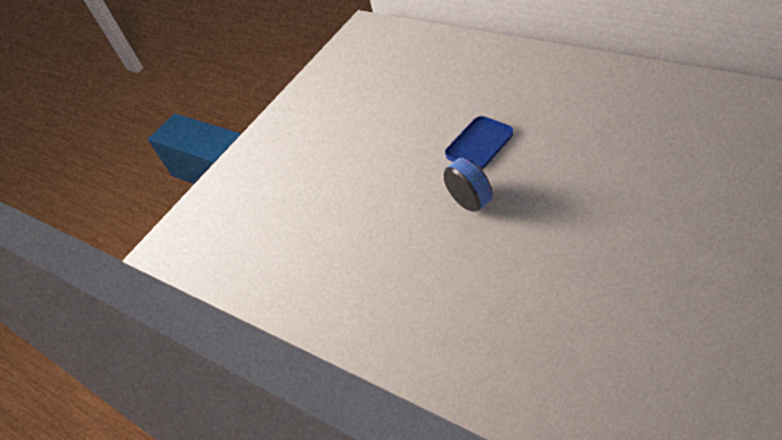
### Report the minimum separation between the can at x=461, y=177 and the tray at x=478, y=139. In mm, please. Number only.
40

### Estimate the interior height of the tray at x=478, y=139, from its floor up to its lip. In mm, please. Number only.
8

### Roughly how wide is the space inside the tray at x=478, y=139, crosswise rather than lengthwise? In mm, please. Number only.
76

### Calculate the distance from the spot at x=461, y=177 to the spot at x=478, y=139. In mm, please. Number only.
182

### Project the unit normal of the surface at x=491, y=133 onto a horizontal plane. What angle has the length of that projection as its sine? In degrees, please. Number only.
0

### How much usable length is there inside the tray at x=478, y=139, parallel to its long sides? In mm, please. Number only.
112

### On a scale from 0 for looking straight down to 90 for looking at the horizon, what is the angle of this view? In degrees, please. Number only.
41

